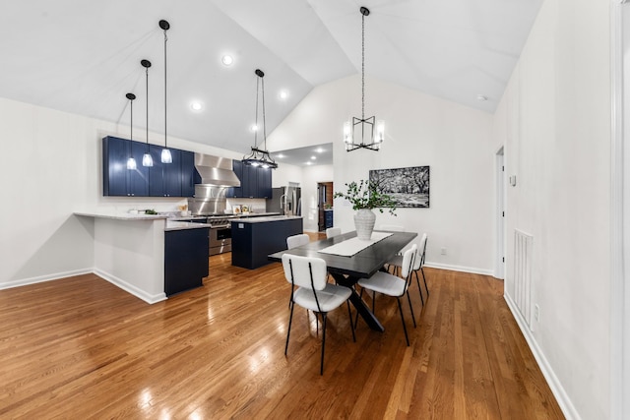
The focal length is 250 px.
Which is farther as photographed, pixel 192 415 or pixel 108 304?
pixel 108 304

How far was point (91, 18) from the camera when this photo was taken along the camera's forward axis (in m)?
2.83

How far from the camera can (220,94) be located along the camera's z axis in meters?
4.75

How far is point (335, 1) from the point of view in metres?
2.76

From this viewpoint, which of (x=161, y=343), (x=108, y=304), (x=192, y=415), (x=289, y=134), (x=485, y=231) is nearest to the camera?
(x=192, y=415)

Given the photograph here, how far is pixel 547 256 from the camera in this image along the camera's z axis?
1747 mm

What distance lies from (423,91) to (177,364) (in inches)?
195

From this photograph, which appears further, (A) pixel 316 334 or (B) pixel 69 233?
(B) pixel 69 233

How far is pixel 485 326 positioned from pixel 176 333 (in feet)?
9.55

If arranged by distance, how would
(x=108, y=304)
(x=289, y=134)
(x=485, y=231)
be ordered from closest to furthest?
(x=108, y=304), (x=485, y=231), (x=289, y=134)

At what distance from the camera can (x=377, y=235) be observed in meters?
3.30

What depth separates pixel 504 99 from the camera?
3.07m

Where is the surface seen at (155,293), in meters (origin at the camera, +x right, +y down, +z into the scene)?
(-1.93, 1.01, 2.95)

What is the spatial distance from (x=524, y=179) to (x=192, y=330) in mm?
3436

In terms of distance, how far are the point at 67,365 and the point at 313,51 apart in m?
4.98

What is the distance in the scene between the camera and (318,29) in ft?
12.2

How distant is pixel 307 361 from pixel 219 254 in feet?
13.9

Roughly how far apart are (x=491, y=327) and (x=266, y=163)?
140 inches

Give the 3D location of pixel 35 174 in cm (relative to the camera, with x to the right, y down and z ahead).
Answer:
(-414, -53, 363)

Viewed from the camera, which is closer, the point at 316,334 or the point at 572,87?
the point at 572,87

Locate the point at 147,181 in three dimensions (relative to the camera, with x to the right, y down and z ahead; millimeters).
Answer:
(-3162, -538, 4617)

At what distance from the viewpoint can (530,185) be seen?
2139 mm

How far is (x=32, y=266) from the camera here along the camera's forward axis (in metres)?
3.65
